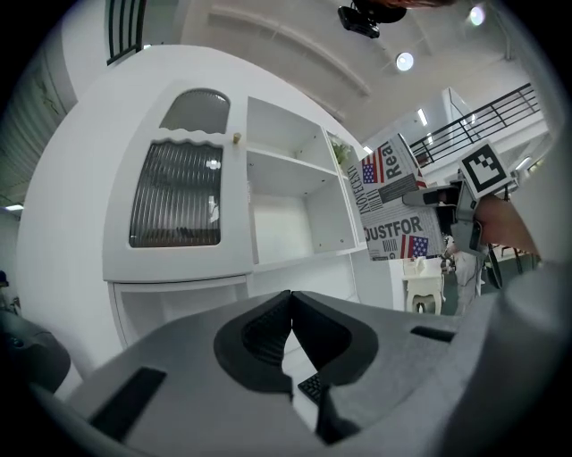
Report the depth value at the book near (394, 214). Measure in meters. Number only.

0.242

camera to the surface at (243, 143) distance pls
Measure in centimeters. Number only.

31.9

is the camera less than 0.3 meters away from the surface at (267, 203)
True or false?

False

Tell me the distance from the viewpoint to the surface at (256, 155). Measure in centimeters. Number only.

36.2

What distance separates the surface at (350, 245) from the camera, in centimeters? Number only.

48.9

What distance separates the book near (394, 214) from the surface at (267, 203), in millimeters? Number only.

486

